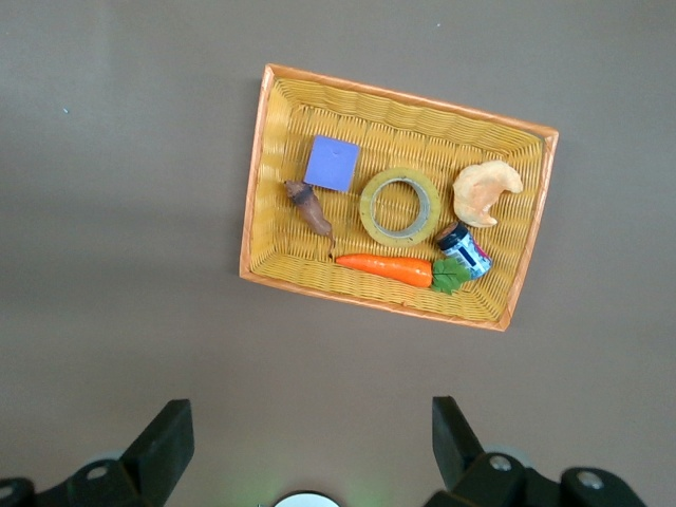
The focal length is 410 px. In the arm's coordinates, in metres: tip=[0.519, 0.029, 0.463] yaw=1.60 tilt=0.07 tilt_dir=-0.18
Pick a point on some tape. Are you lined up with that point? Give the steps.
Tape: at (418, 231)
Going straight down, the gripper lands at: (334, 237)
Offset right in the image ≈ 0.118 m
Offset up in the image ≈ 0.014 m
Image right, in the arm's axes = (cos(yaw), sin(yaw)) = (cos(1.60), sin(1.60)) = (-0.029, 1.000)
Image up, in the arm's axes = (-sin(yaw), cos(yaw)) = (-1.000, -0.029)
Move = offset right × image right + offset up × image up = 0.118 × (-0.029, 1.000) + 0.014 × (-1.000, -0.029) = (-0.017, 0.118) m
Goal = tip + move = (0.519, 0.029) + (-0.017, 0.118) = (0.502, 0.147) m
Length of the move = √((-0.017)² + 0.118²) = 0.119 m
Lined up (within 0.02 m)? 0.119 ≥ 0.02, so no
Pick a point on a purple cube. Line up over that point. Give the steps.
Purple cube: at (332, 164)
Going straight down, the gripper lands at: (334, 237)
Offset right in the image ≈ -0.001 m
Offset up in the image ≈ 0.106 m
Image right, in the arm's axes = (cos(yaw), sin(yaw)) = (cos(1.60), sin(1.60)) = (-0.029, 1.000)
Image up, in the arm's axes = (-sin(yaw), cos(yaw)) = (-1.000, -0.029)
Move = offset right × image right + offset up × image up = -0.001 × (-0.029, 1.000) + 0.106 × (-1.000, -0.029) = (-0.106, -0.004) m
Goal = tip + move = (0.519, 0.029) + (-0.106, -0.004) = (0.413, 0.025) m
Length of the move = √((-0.106)² + (-0.004)²) = 0.106 m
Lined up to begin with (within 0.02 m)? 0.106 ≥ 0.02, so no
